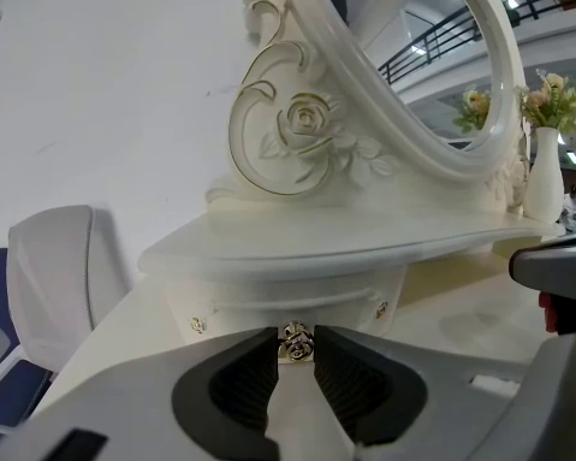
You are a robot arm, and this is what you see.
Input: What is the distance between the camera and the surface at x=313, y=74 (mm)? A rough figure will do. Leave out the unit.
Output: 169
Input: Out of the cream dressing table drawer at x=263, y=314 and the surface at x=154, y=220, which one is the farther away?
Output: surface at x=154, y=220
Input: What distance is the surface at x=209, y=198 from the camera at (mm)? A rough figure will do. Leave out the unit.
Output: 206
Input: The surface at x=427, y=173 farther than the surface at x=352, y=83 by (mm)? A rough figure will do. Leave out the unit.
Output: 47
